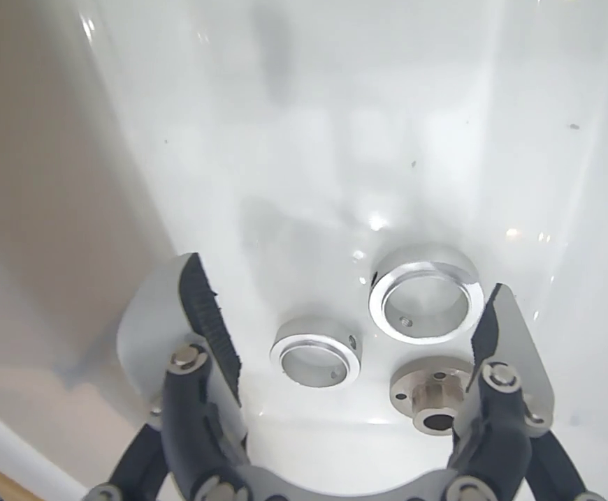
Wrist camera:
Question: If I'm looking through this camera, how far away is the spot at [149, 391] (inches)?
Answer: 3 in

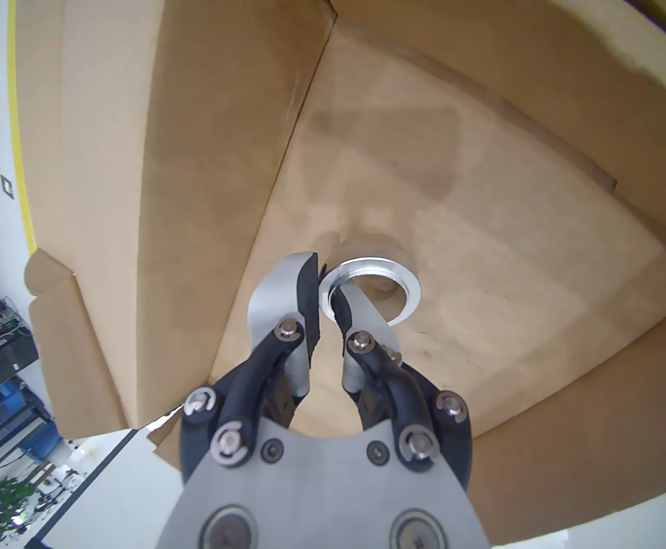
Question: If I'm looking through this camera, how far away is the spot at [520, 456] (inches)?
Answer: 5 in

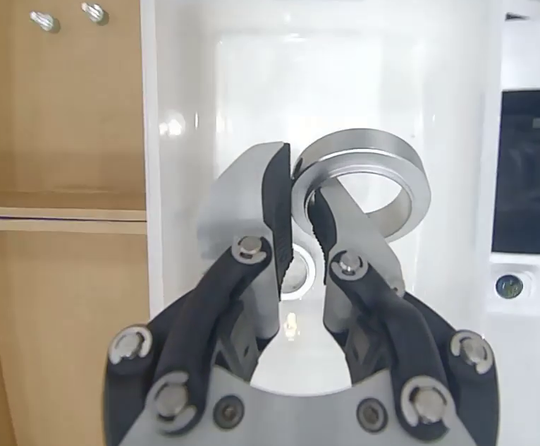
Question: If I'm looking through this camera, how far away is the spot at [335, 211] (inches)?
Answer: 4 in

